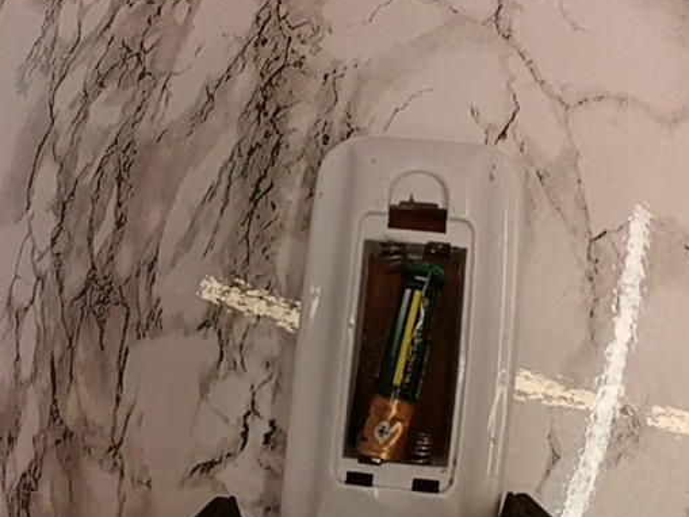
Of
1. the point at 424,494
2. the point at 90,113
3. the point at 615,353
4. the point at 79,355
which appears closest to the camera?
the point at 424,494

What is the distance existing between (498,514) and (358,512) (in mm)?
33

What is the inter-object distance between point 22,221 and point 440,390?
5.87 inches

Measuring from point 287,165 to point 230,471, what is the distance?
84 millimetres

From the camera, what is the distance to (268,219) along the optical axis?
0.12 meters

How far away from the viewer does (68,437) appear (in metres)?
0.12

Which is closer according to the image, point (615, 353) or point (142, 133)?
point (615, 353)

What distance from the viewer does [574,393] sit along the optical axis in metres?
0.10

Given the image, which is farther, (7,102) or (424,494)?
(7,102)

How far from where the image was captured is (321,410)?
3.58 inches

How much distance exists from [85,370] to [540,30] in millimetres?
176

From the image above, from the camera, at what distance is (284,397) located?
11.1cm

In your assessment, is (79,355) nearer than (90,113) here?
Yes

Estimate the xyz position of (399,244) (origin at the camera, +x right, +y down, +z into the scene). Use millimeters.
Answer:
(12, -3, 95)

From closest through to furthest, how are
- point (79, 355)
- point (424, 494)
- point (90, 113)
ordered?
point (424, 494) < point (79, 355) < point (90, 113)

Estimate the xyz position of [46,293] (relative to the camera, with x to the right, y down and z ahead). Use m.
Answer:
(-0.098, 0.010, 0.128)

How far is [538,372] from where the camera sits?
0.10 meters

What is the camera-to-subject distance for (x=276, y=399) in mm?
111

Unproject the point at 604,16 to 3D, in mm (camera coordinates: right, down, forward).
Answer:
(87, -84, 124)

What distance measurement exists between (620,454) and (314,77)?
136mm

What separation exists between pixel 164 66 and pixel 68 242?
6.7 centimetres

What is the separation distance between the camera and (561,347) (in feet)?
0.34

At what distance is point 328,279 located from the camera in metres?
0.10
